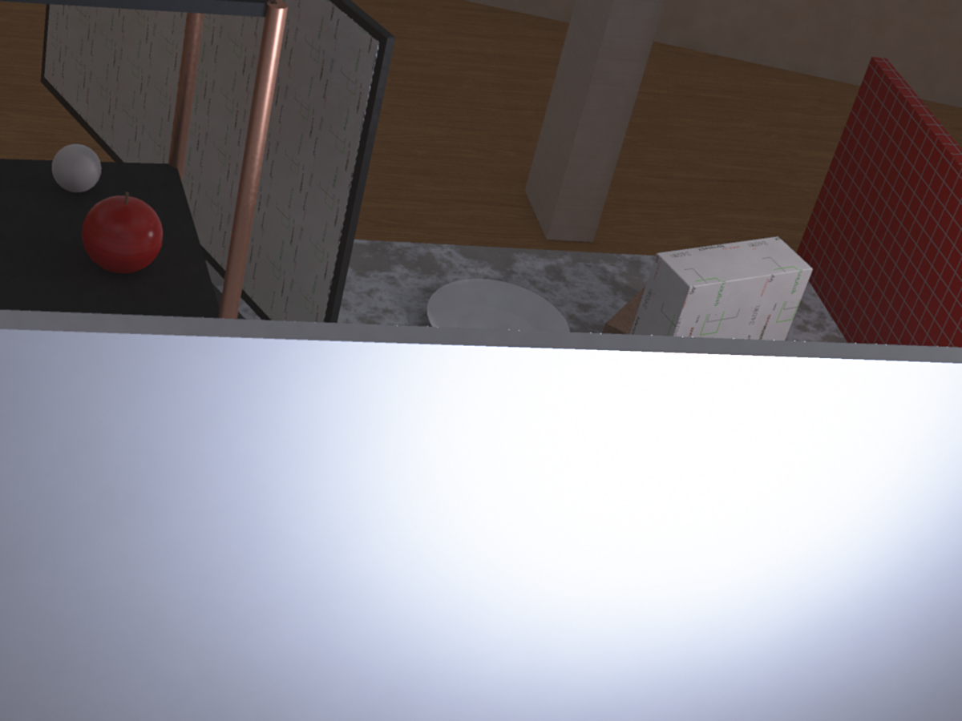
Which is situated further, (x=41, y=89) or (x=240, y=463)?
(x=41, y=89)

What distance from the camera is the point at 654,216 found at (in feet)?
11.930

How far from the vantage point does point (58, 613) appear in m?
1.221

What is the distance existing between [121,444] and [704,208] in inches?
106.02

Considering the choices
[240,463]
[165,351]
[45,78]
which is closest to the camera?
[165,351]

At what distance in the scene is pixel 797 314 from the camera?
82.59 inches

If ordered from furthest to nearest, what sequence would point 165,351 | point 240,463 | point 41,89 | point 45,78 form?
point 41,89
point 45,78
point 240,463
point 165,351

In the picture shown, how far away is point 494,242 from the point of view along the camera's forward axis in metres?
3.420

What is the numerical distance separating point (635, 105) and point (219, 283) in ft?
7.514

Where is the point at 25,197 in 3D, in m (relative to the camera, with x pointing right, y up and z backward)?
(-0.375, 0.134, -1.430)

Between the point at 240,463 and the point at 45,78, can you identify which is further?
the point at 45,78

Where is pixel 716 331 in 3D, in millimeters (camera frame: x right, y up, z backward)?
(238, 30, -1763)

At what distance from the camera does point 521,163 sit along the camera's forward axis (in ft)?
12.123

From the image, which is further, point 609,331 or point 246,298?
point 609,331

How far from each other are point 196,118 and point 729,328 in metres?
0.572

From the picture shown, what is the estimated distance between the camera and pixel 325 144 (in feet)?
4.848

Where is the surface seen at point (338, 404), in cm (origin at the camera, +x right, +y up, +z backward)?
(-9.5, -3.0, -116.1)

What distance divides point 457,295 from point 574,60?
4.913 ft

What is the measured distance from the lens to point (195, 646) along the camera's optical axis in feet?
4.177

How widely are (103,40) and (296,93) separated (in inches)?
13.88

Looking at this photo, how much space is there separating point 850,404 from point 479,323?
2.358ft

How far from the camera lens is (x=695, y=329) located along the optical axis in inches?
68.66

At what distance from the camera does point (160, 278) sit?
4.528 ft
